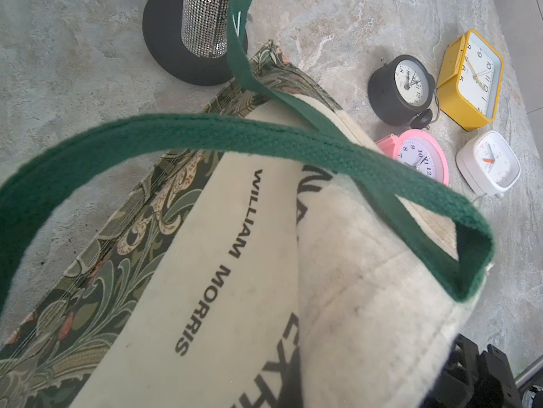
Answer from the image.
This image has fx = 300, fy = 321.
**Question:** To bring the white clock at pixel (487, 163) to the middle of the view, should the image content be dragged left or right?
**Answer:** left

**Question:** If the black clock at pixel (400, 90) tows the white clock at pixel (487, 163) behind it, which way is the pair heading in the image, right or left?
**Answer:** left

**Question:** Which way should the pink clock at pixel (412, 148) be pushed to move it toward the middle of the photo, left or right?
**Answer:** left

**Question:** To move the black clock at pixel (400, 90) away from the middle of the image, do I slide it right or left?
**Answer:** right

